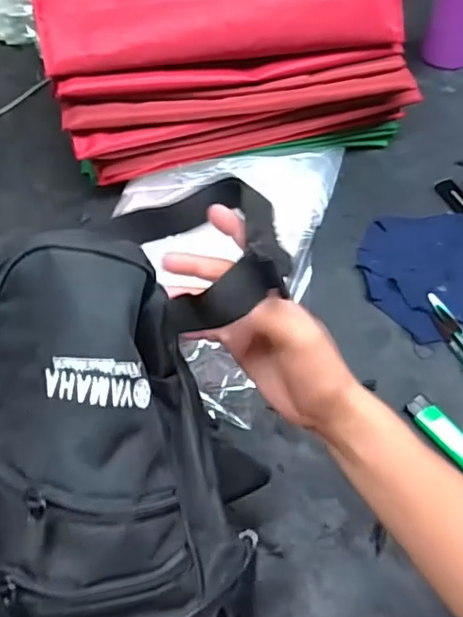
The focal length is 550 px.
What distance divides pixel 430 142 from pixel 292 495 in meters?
0.481

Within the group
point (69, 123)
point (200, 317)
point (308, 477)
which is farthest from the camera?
point (69, 123)

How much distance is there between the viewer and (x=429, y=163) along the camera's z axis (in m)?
0.684

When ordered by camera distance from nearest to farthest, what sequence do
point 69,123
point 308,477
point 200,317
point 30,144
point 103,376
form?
point 103,376
point 200,317
point 308,477
point 69,123
point 30,144

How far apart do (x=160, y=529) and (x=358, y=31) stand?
52.9 cm

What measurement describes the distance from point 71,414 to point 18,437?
3.1 centimetres

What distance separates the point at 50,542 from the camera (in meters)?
0.273

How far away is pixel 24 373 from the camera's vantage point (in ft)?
0.913

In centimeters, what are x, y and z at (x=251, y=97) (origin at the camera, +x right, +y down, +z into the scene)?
(2.2, -23.5, 60.2)

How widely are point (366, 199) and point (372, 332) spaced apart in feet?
0.620

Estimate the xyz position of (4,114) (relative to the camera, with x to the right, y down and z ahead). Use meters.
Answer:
(-0.308, -0.263, 0.734)

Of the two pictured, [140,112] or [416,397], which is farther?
[140,112]

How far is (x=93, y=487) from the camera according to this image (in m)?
0.277

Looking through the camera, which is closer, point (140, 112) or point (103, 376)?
point (103, 376)

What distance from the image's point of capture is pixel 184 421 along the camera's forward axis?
0.330m

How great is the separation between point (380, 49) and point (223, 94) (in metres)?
0.182

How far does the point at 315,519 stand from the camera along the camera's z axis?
0.460m

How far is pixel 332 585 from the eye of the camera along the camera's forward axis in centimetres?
43.5

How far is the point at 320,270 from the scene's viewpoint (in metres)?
0.595

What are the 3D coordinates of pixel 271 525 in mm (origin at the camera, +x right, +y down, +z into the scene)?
(33, 176, 461)

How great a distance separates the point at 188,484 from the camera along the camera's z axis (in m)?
0.323

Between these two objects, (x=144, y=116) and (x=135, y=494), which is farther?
(x=144, y=116)

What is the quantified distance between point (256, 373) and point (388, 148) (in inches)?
17.79
